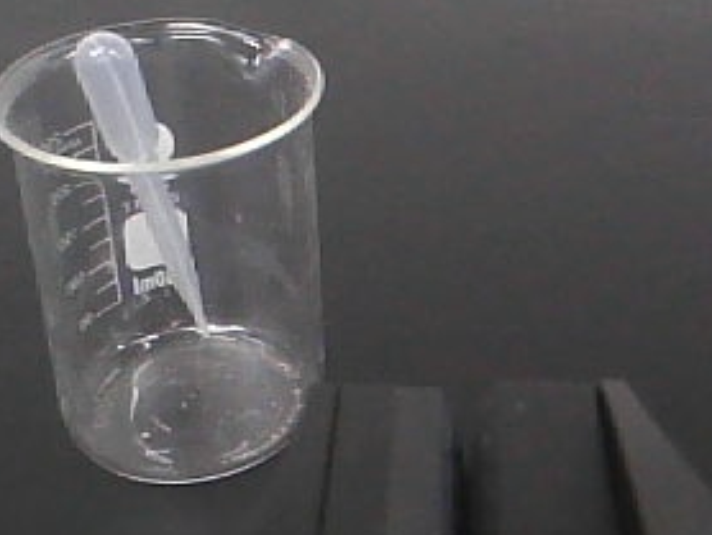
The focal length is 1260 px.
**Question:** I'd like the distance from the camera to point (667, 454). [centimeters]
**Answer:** 9.9 cm

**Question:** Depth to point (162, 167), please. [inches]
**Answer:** 10.8 in

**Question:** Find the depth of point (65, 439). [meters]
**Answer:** 0.345 m

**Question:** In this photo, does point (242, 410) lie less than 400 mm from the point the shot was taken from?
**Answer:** yes

